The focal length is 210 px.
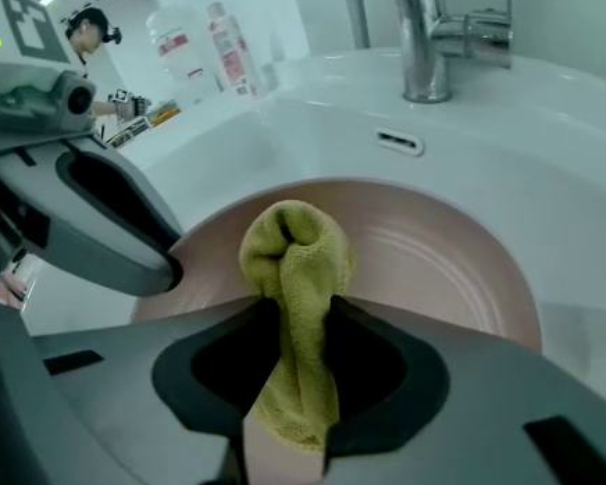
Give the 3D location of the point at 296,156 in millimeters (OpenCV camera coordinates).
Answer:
(-11, -143, 327)

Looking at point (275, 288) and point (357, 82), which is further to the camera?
point (357, 82)

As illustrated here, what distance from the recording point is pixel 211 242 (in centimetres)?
11.0

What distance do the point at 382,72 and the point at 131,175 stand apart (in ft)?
0.96

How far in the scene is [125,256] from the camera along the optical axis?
0.07 metres

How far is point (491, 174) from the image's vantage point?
0.11 metres

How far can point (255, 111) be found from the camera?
0.34 metres

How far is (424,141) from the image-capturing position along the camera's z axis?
5.68 inches

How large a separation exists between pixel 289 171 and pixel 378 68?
0.22 meters

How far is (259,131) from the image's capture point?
0.36 metres

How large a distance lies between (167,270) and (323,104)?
23.7cm

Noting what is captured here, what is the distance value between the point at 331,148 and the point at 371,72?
121 mm

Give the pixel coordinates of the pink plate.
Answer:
(442, 250)

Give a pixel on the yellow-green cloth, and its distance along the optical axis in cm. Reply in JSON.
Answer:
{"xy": [293, 261], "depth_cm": 9.0}

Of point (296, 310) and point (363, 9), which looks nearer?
point (296, 310)

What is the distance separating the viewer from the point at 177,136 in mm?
348

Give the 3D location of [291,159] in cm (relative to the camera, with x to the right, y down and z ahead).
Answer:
(-2.1, -14.6, 34.6)

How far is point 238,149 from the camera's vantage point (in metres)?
0.36

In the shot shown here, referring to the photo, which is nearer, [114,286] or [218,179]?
[114,286]
